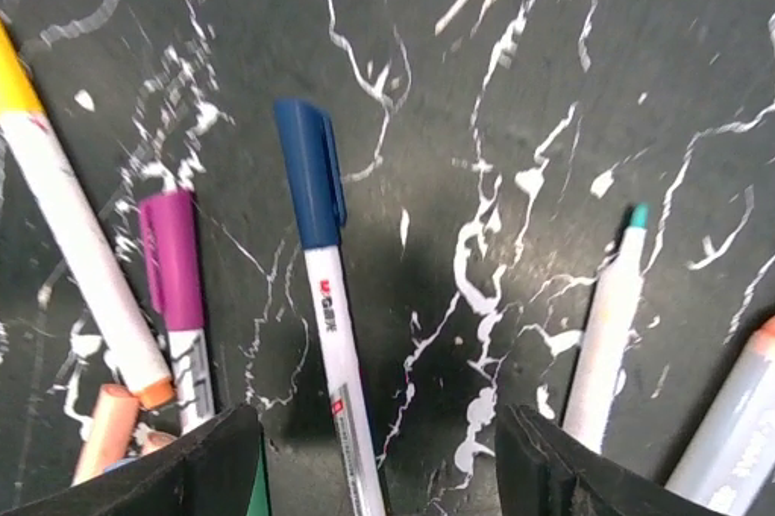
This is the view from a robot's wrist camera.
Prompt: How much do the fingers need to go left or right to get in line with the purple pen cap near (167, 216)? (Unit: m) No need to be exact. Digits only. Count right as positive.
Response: -0.06

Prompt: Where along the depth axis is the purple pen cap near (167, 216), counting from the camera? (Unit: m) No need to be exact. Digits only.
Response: 0.17

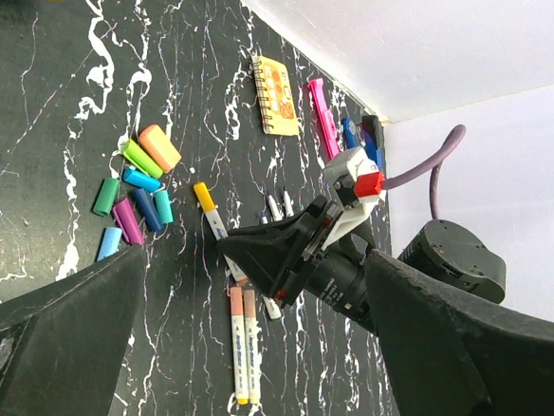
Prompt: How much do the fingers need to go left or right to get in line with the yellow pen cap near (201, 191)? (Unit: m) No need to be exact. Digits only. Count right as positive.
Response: -0.06

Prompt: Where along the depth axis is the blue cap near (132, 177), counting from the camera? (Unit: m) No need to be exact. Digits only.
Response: 0.32

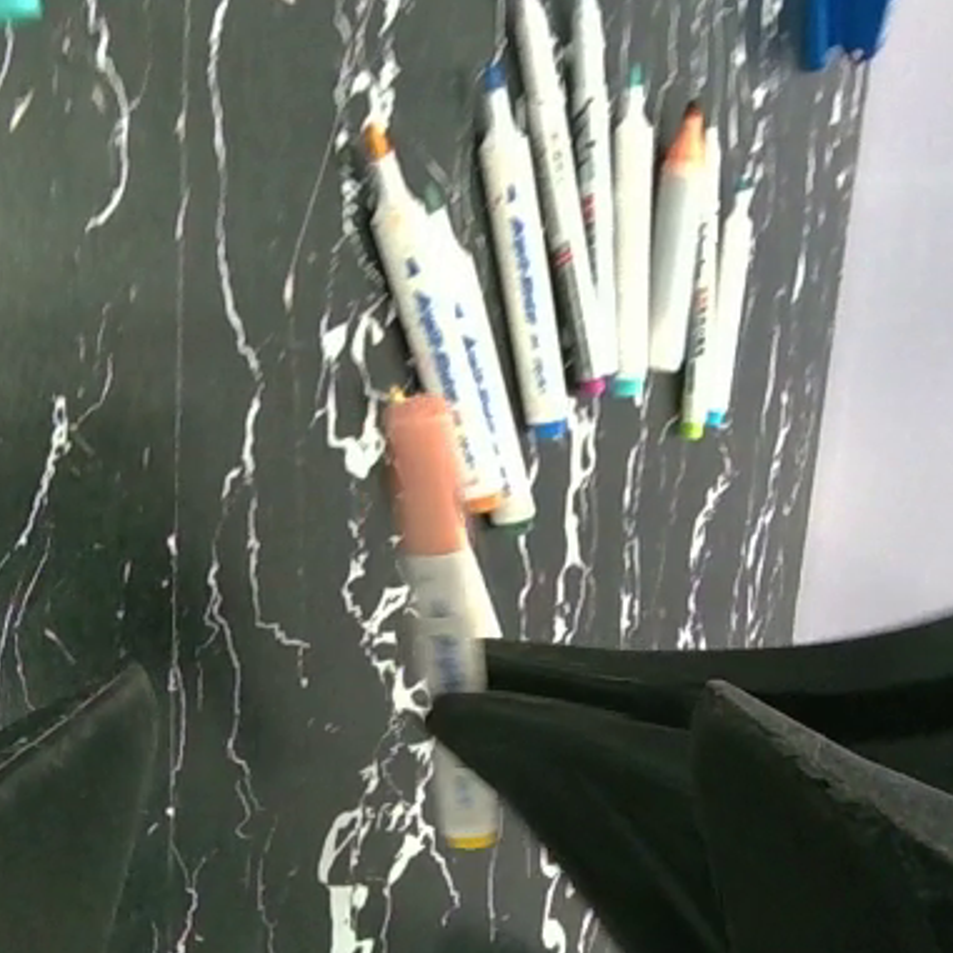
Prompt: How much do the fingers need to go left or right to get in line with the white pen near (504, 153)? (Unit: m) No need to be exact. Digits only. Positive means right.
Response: 0.02

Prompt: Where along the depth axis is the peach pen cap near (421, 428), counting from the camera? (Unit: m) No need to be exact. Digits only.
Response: 0.18

